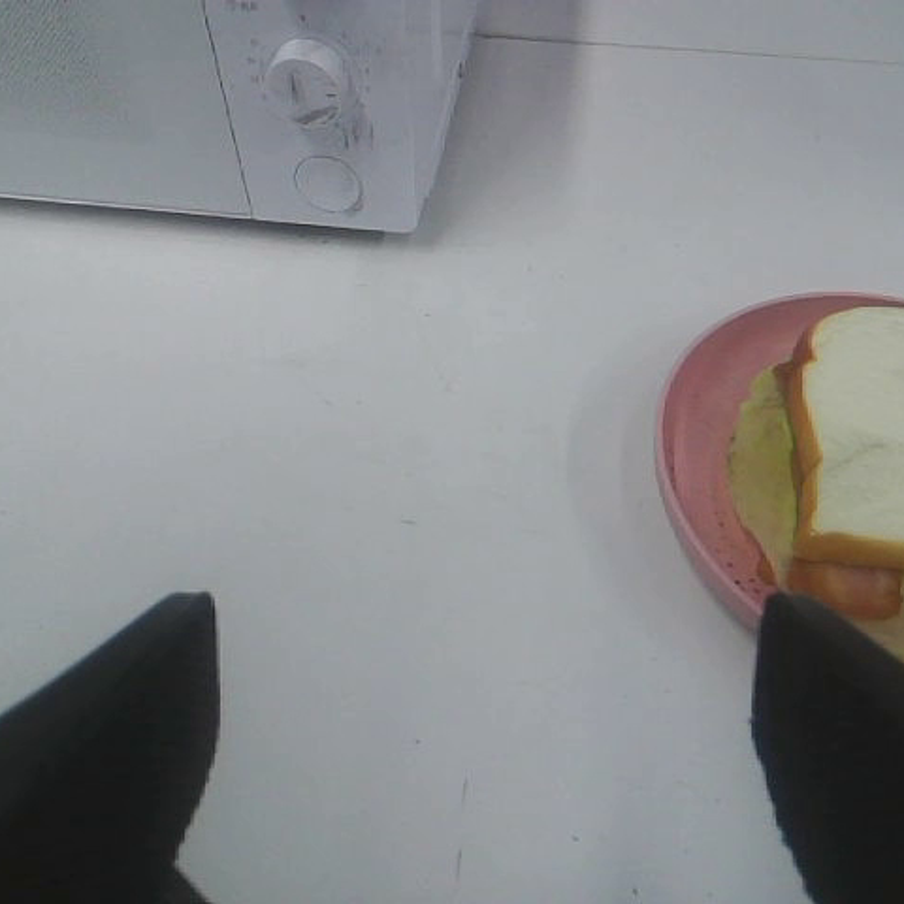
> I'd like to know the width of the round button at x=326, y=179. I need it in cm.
3.5 cm.
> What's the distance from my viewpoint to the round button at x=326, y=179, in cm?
50.0 cm.
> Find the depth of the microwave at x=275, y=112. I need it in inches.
18.6 in.
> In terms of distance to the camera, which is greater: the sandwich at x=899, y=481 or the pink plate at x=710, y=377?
The pink plate.
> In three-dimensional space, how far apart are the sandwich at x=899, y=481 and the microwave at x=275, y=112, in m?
0.337 m.
